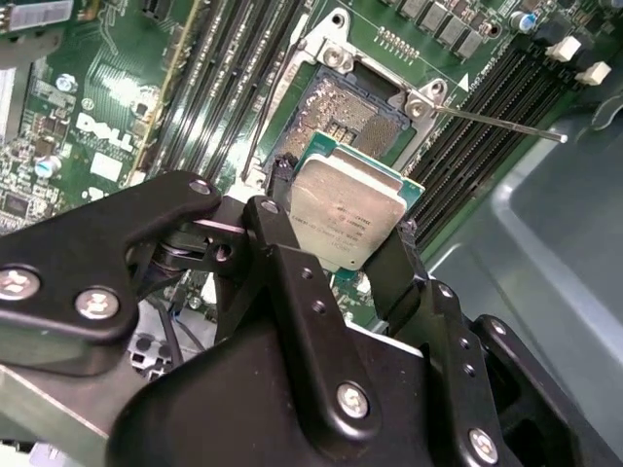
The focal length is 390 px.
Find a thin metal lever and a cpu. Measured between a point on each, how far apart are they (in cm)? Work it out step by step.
Thin metal lever: at (500, 124), depth ~ 14.1 cm
Cpu: at (347, 215), depth ~ 14.7 cm
Gap across the image ~ 6.6 cm
Depth gap = 14.7 - 14.1 = 0.6 cm
Distance = sqrt(gap across the image**2 + depth gap**2) = sqrt(6.6**2 + 0.6**2) = 6.6 cm
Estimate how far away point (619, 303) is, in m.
0.138
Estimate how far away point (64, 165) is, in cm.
19.4
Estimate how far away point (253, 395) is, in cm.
6.3
